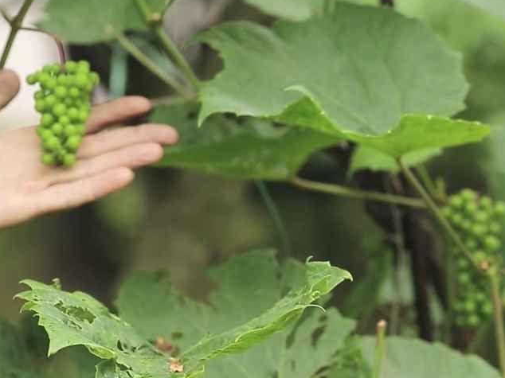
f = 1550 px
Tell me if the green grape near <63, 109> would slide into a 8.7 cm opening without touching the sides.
Yes
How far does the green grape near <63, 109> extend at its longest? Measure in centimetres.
Around 7.0 cm, longest side.
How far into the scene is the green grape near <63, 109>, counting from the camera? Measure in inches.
I'd say 41.2 in.
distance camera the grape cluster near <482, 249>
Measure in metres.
Estimated at 1.141 m.
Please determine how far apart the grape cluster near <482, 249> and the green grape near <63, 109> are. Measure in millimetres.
roughly 330 mm
